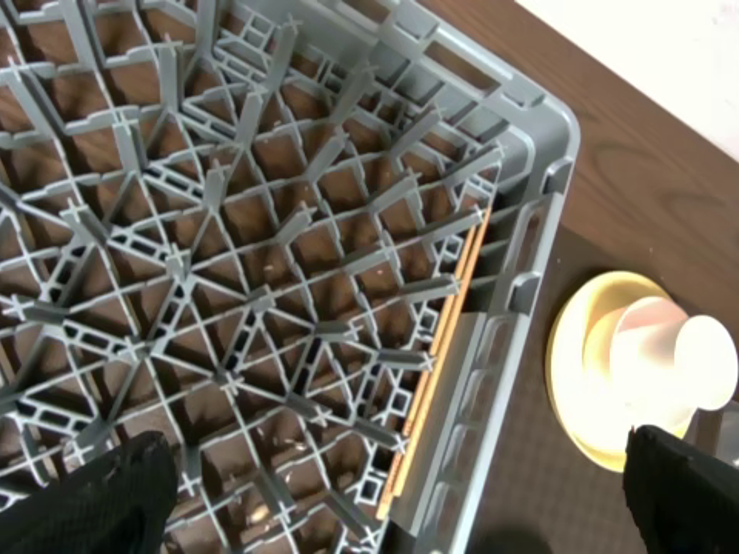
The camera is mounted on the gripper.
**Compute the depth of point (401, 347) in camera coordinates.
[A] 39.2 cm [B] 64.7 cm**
A

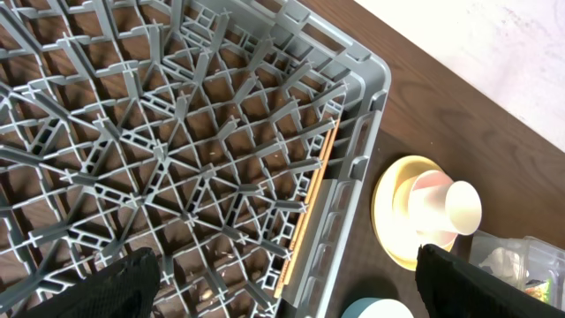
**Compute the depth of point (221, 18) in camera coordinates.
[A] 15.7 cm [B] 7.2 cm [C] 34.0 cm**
C

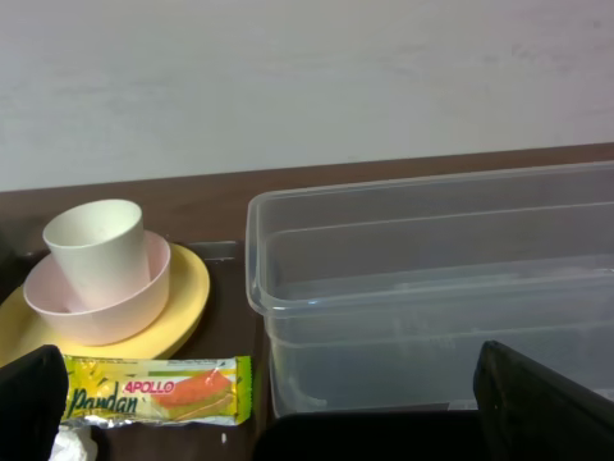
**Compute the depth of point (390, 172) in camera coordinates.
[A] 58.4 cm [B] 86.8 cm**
A

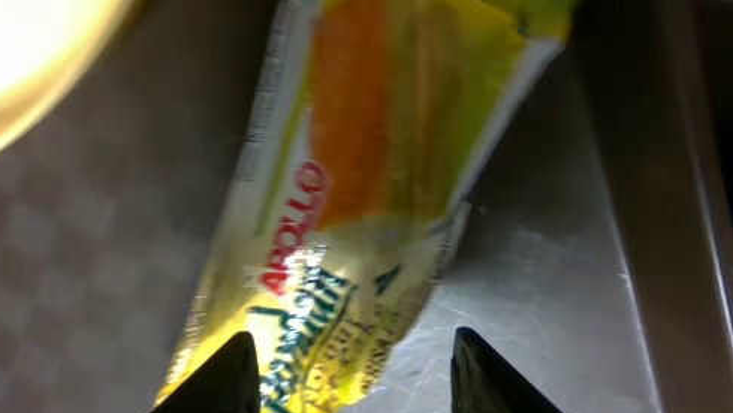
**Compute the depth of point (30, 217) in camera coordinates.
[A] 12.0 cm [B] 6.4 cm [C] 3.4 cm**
A

